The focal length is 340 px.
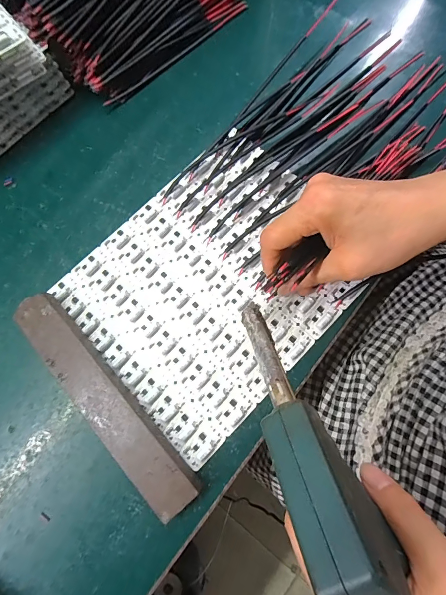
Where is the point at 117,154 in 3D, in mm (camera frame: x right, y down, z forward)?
(-104, -141, 337)

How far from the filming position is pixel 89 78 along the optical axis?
332 millimetres

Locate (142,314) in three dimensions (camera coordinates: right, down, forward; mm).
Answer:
(-69, 14, 293)

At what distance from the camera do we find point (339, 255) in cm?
23.2

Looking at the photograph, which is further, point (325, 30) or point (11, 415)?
point (325, 30)

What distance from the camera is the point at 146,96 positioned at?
0.35 m

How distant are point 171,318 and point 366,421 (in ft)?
0.64

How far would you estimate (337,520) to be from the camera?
14.0cm

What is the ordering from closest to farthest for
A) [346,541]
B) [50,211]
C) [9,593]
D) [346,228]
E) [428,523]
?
[346,541], [428,523], [346,228], [9,593], [50,211]

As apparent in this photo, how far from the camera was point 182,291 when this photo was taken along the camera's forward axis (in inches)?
11.72

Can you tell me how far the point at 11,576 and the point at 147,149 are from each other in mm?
369

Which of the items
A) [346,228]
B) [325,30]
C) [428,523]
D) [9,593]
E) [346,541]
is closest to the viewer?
[346,541]

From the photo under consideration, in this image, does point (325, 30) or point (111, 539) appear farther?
point (325, 30)

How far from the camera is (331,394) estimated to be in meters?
0.33

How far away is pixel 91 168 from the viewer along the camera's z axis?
0.33 metres

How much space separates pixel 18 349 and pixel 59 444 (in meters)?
0.09

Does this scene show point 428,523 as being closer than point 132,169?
Yes

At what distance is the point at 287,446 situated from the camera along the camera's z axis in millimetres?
168

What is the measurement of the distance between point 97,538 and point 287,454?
18.4 cm

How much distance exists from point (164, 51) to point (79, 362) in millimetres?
324

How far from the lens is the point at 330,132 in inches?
12.89

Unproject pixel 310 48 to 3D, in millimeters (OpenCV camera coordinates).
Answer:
(91, -260, 356)

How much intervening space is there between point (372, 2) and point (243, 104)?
18.8 centimetres
